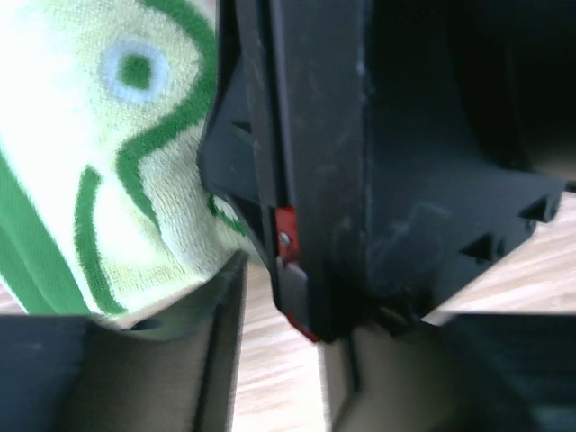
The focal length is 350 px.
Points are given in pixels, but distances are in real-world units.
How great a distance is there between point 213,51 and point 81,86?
0.058m

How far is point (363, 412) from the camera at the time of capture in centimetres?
6.9

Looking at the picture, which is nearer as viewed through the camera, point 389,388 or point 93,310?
point 389,388

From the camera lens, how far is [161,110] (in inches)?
6.09

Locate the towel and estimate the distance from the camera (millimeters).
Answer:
(100,162), 151 millimeters

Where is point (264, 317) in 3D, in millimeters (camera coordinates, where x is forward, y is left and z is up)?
(184, 13, -52)

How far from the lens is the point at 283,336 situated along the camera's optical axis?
187 millimetres

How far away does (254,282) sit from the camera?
0.179 meters

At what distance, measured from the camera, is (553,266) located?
0.629 feet

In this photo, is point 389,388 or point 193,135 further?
point 193,135

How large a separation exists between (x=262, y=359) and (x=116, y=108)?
0.142m

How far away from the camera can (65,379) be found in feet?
0.104

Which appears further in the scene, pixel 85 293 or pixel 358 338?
pixel 85 293

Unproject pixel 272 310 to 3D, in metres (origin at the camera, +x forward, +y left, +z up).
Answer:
(0.184, 0.009, -0.048)

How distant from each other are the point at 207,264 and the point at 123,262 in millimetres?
38

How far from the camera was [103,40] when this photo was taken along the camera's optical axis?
0.483ft

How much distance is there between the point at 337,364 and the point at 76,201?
132 millimetres

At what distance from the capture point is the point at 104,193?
0.502 ft
